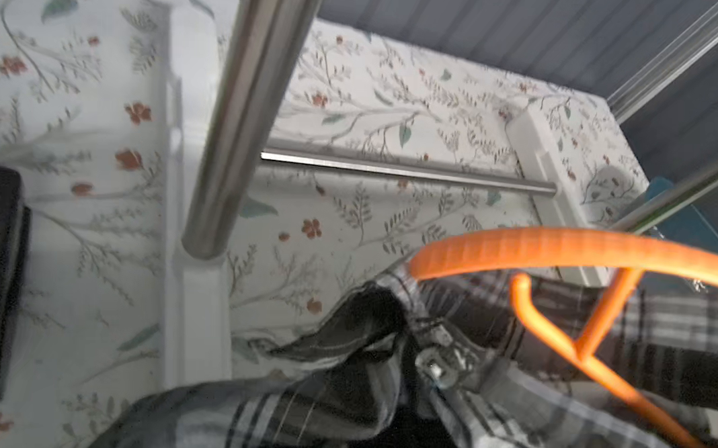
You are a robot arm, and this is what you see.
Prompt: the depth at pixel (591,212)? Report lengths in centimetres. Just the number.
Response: 55.3

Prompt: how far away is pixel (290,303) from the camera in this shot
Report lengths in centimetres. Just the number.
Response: 33.7

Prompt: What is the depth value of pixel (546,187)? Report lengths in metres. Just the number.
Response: 0.475

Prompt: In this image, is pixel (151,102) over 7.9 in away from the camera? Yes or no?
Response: yes

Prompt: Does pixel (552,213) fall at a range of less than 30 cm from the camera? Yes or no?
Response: no

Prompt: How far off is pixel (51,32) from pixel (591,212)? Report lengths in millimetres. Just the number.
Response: 560

